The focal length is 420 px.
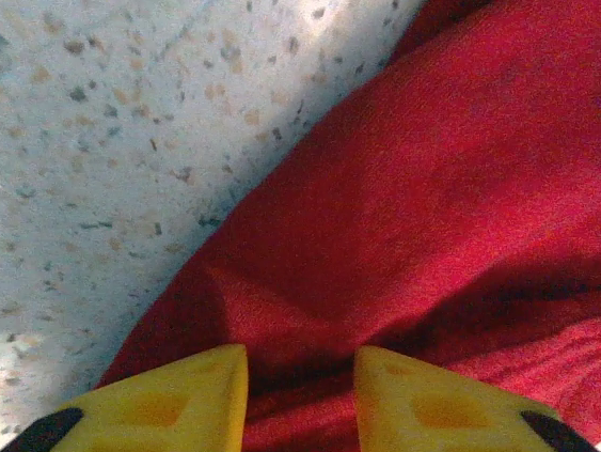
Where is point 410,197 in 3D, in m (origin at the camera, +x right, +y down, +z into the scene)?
(0.027, -0.007, 0.101)

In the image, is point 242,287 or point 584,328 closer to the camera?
point 242,287

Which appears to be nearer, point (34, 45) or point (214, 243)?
point (34, 45)

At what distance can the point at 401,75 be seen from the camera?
3.55 inches

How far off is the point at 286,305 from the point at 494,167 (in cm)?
6.5

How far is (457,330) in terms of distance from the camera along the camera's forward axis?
12.4 centimetres

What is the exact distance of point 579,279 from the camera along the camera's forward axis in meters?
0.148

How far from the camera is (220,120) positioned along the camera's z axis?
0.089 meters

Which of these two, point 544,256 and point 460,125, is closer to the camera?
point 460,125

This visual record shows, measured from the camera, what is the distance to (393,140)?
0.306 ft

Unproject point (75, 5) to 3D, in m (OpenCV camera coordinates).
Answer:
(-0.040, -0.039, 0.071)

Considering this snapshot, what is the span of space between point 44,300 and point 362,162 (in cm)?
7.5

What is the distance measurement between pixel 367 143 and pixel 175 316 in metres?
0.058

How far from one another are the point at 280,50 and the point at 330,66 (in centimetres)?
1.3

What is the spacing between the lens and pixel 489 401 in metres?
0.067

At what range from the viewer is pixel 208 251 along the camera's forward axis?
9.3cm

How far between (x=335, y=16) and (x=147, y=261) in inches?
2.74

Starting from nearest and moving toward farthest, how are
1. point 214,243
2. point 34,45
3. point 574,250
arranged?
point 34,45 → point 214,243 → point 574,250

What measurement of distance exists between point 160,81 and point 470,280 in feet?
0.319

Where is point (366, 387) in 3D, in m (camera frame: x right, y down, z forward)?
(0.013, 0.031, 0.081)

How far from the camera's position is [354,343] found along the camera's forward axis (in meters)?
0.106

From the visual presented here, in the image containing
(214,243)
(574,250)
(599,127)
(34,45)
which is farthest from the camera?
(574,250)

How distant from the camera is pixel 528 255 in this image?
13.3 centimetres
